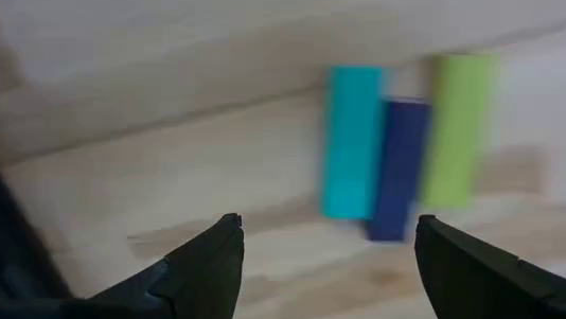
I'm wondering how far the cyan block at (352,141) is from the dark purple block at (394,169). Tell me briefly.
Best guess: 0.026 meters.
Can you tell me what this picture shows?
Three blocks, one cyan, one dark purple-blue and one yellow-green, lie side by side on a pale wood-look surface, with two black gripper fingers at the bottom of the view.
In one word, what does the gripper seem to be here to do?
Grasping
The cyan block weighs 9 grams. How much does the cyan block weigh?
9 grams
Distance of the cyan block at (352,141) from the lens? Tell me briefly.
Somewhere near 0.163 meters.
Give the depth of the yellow-green block at (456,127) relative to the camera. Answer in a sentence.
I'd say 0.161 meters.
Where along the depth axis is the dark purple block at (394,169), counting from the camera? Answer in a sentence.
It's 0.167 meters away.
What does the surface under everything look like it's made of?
It looks like pale wood, or something with a wood-grain finish.
